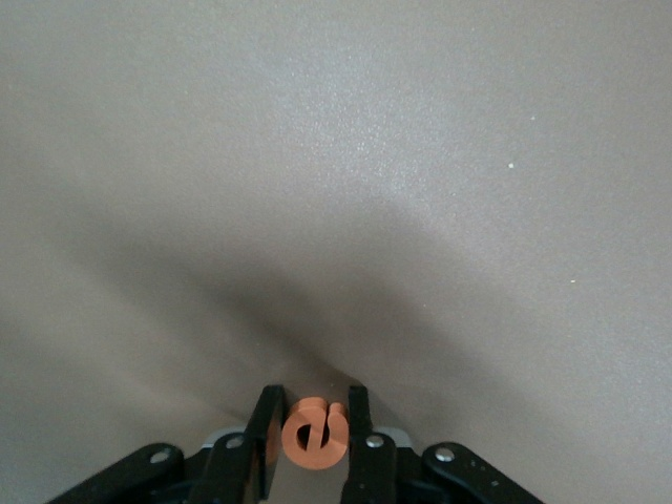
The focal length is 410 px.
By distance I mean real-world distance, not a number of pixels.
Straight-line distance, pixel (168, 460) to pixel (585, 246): 0.15 meters.
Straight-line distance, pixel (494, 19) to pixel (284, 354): 0.14 meters.
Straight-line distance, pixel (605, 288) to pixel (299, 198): 0.12 meters.
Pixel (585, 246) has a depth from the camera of 0.15 meters.
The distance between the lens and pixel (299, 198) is 0.15 meters.
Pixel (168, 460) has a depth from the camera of 0.11 meters.
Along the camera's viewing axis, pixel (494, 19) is 0.14 meters out.
